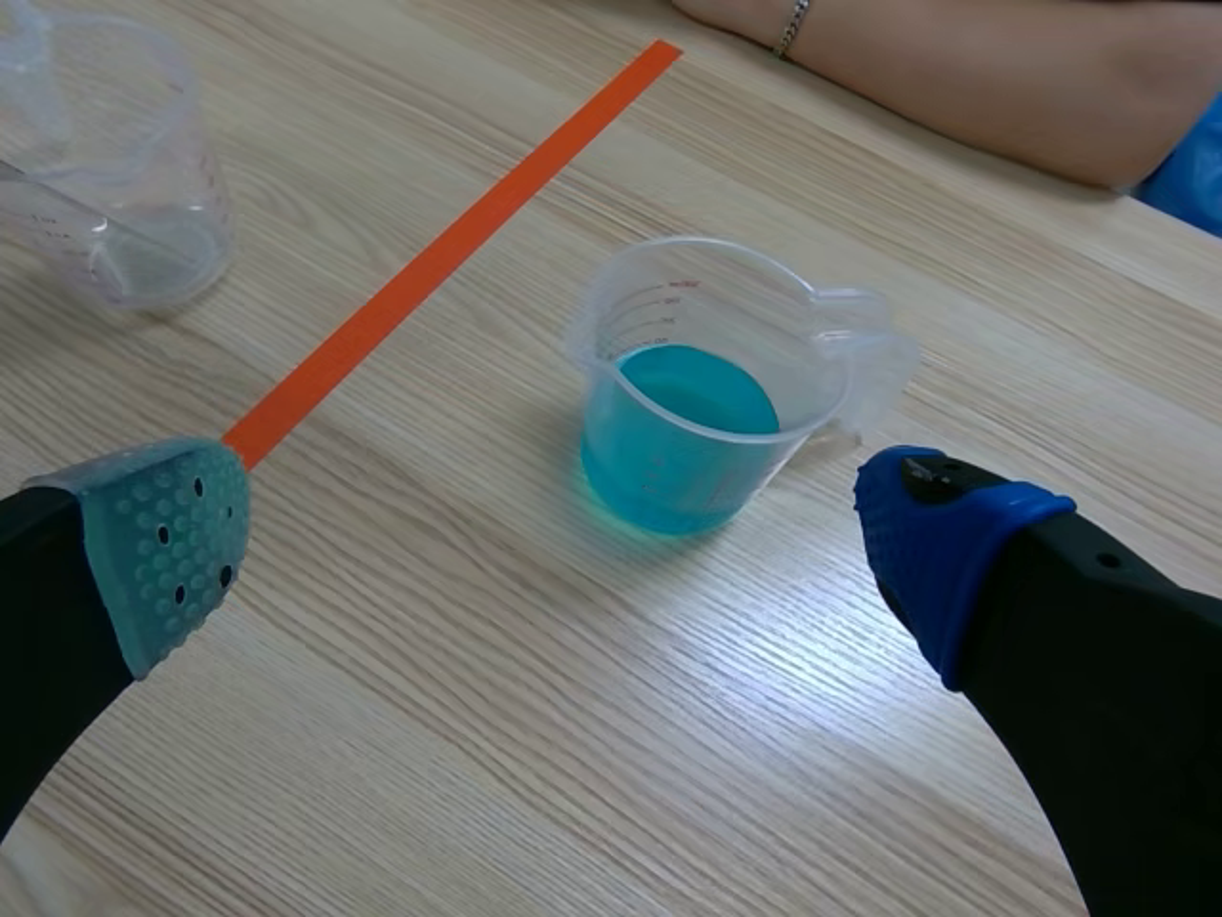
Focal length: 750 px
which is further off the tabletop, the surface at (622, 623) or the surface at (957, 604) surface at (957, 604)
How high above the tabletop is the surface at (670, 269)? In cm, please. 7.6
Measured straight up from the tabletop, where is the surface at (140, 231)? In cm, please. 5.2
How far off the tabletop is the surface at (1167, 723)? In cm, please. 22.5
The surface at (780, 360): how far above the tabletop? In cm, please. 5.4
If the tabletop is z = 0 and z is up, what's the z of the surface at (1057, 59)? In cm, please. 6.6
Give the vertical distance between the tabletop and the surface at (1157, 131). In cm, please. 5.3
